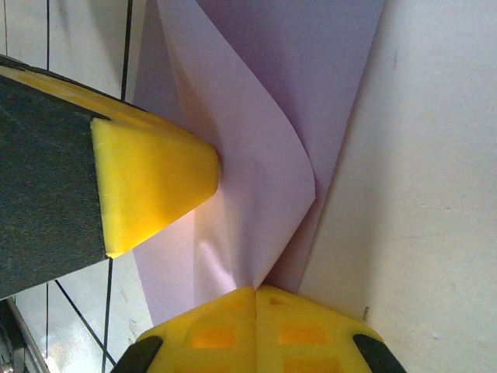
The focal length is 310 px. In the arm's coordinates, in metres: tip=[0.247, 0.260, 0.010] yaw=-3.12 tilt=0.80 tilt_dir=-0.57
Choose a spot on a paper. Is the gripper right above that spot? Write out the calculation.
Paper: at (256, 179)
Going straight down, the gripper lands at: (261, 300)
Gap right in the picture: about 0.003 m
Gap up in the picture: about 0.038 m
Picture right, in the arm's axes = (cos(yaw), sin(yaw)) = (cos(-3.12), sin(-3.12)) = (-1.000, -0.022)
Picture up, in the arm's axes = (-sin(yaw), cos(yaw)) = (0.022, -1.000)
Move = gap right * picture right + gap up * picture up = 0.003 * (-1.000, -0.022) + 0.038 * (0.022, -1.000) = (-0.002, -0.038) m
Target = tip + move = (0.247, 0.260) + (-0.002, -0.038) = (0.245, 0.222) m
Distance to move = sqrt((-0.002)^2 + (-0.038)^2) = 0.038 m
Lined up (within 0.02 m)? 0.038 >= 0.02, so no
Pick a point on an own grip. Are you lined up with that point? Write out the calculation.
Own grip: at (255, 294)
Going straight down, the gripper lands at: (261, 300)
Gap right in the picture: about 0.006 m
Gap up in the picture: about 0.007 m
Picture right, in the arm's axes = (cos(yaw), sin(yaw)) = (cos(-3.12), sin(-3.12)) = (-1.000, -0.022)
Picture up, in the arm's axes = (-sin(yaw), cos(yaw)) = (0.022, -1.000)
Move = gap right * picture right + gap up * picture up = 0.006 * (-1.000, -0.022) + 0.007 * (0.022, -1.000) = (-0.006, -0.007) m
Target = tip + move = (0.247, 0.260) + (-0.006, -0.007) = (0.241, 0.253) m
Distance to move = sqrt((-0.006)^2 + (-0.007)^2) = 0.009 m
Lined up (within 0.02 m)? 0.009 < 0.02, so yes
